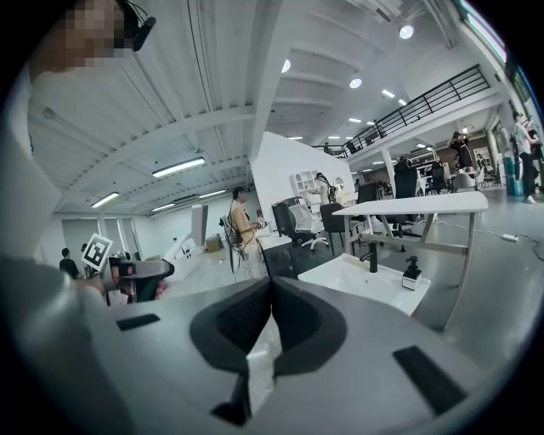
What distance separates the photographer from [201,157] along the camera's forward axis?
86.27 inches

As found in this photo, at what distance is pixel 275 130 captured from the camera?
6351mm

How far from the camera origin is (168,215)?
4.201m

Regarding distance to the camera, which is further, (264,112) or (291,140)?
(291,140)

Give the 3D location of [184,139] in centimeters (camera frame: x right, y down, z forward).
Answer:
(-156.5, -135.8, 185.5)

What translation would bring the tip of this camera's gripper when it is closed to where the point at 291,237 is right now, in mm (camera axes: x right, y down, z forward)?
(442, 452, 2720)

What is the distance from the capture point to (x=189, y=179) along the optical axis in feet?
11.469

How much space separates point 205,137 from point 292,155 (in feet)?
9.355

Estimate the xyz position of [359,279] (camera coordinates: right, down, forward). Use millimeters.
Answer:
(467, 345, 558)

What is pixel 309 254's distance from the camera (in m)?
2.106

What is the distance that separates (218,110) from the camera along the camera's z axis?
1509 mm

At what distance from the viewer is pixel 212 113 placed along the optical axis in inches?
58.40

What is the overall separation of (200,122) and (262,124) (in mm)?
954

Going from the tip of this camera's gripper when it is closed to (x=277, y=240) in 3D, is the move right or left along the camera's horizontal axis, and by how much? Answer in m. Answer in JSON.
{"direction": "right", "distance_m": 0.092}

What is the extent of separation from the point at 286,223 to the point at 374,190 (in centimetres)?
186.3

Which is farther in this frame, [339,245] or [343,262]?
[339,245]

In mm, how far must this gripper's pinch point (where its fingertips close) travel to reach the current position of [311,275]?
763

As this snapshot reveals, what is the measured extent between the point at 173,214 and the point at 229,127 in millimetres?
4101

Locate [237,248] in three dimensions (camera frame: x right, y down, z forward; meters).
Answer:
(-0.486, 0.478, 1.759)

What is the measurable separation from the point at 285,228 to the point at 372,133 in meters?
6.328

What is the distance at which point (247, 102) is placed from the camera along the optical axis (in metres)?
1.554

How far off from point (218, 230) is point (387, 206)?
5.299 meters

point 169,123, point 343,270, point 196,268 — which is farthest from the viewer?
point 196,268

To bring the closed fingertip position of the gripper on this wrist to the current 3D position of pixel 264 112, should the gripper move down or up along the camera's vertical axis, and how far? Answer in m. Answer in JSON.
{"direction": "up", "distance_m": 1.528}

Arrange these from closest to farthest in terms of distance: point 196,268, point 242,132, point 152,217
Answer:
1. point 242,132
2. point 196,268
3. point 152,217

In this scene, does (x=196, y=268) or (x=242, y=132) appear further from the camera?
(x=196, y=268)

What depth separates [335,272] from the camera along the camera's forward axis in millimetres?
703
